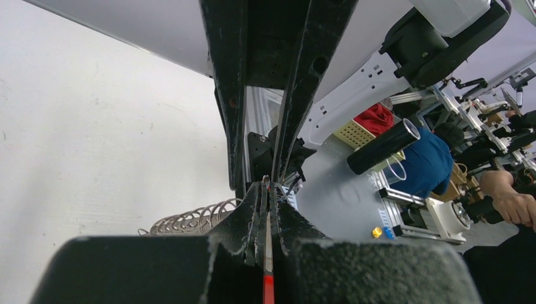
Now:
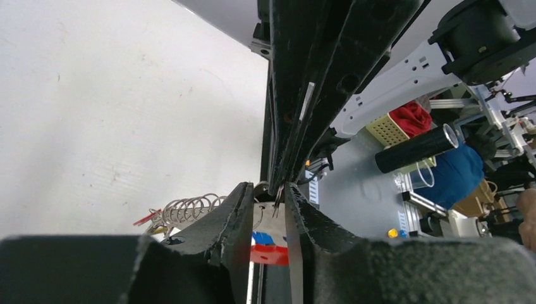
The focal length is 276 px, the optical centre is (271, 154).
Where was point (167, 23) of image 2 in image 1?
[118, 64]
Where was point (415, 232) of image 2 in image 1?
[398, 226]
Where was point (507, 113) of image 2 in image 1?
[460, 98]
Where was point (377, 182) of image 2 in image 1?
[353, 184]
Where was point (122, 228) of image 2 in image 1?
hidden
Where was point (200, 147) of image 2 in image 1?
[170, 182]
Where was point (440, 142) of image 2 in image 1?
[404, 136]
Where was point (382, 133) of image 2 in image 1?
[350, 137]
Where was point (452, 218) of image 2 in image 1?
[430, 206]
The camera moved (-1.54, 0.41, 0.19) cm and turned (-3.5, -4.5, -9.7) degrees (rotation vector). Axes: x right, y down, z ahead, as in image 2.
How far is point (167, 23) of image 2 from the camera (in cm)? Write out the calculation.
Same point in image 1: (118, 64)
Lens distortion: small
Corrected for the turn = (118, 64) rotated by (3.5, 4.5, 9.7) degrees = (160, 26)
Shift in x = 160 - 167 = -7 px, too small to triangulate
Estimated depth ~ 53.9 cm
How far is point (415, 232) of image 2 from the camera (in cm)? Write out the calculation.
Same point in image 1: (398, 226)
Lens distortion: small
Corrected for the turn = (398, 226) rotated by (3.5, 4.5, 9.7) degrees = (410, 233)
Shift in x = 410 - 415 = -5 px, too small to triangulate
Estimated depth ~ 80.9 cm
